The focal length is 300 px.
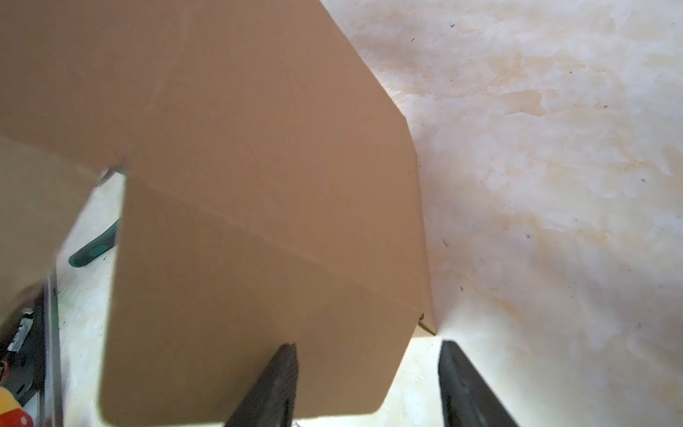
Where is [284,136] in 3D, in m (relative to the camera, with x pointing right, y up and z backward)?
(-0.021, 0.027, -0.113)

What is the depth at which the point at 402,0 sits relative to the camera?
39.7 centimetres

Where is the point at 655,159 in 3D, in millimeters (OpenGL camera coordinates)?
(215, 35, -189)

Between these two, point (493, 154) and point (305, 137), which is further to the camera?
point (493, 154)

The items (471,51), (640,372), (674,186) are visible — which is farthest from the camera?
(471,51)

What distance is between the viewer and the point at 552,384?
0.562 ft

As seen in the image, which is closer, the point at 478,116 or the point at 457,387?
the point at 457,387

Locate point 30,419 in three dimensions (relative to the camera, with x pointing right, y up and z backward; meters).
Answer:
(-0.305, -0.188, -0.337)

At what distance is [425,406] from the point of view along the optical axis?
19.6 centimetres

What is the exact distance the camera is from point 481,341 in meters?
0.196

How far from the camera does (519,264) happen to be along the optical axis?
20.3 centimetres

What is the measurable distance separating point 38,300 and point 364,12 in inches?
22.83

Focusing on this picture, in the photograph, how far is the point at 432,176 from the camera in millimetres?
262

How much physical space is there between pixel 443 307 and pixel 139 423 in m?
0.185

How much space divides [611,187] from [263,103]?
23.3 centimetres

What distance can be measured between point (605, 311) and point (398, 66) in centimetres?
28.9

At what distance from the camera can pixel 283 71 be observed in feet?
0.396

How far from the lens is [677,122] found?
19.1cm

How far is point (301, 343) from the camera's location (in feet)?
0.365

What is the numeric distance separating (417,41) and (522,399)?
0.343m

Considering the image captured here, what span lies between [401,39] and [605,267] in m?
0.311

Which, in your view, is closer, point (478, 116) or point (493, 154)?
point (493, 154)

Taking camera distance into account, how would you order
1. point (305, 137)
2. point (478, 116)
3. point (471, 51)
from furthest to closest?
point (471, 51), point (478, 116), point (305, 137)
